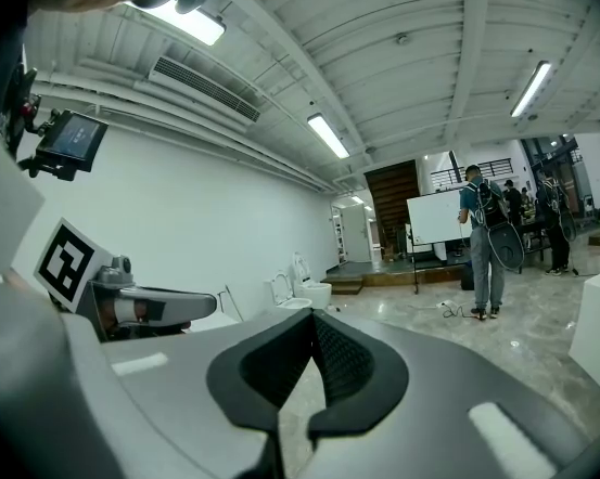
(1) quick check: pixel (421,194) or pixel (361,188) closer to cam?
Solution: pixel (421,194)
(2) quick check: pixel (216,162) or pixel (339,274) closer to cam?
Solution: pixel (216,162)
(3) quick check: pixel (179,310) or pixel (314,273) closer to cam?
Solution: pixel (179,310)
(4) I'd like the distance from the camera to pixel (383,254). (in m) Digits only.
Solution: 4.66
